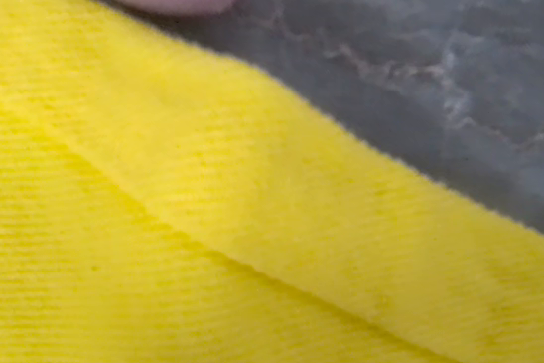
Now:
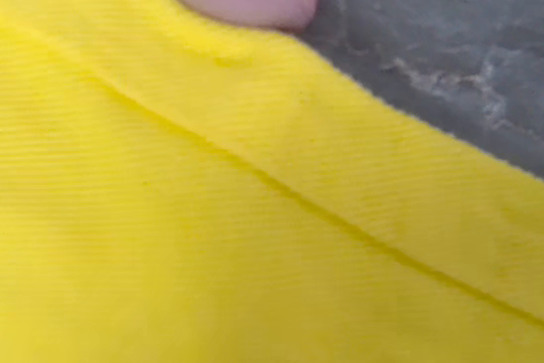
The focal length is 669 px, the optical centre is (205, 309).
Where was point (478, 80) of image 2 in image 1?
[438, 71]
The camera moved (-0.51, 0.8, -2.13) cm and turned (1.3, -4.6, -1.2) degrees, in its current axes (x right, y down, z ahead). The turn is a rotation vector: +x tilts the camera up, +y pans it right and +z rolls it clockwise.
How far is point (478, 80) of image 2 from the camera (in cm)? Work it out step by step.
Same point in image 1: (438, 71)
Lens distortion: small, but non-square pixels can throw off triangulation
Estimated depth ~ 12.2 cm
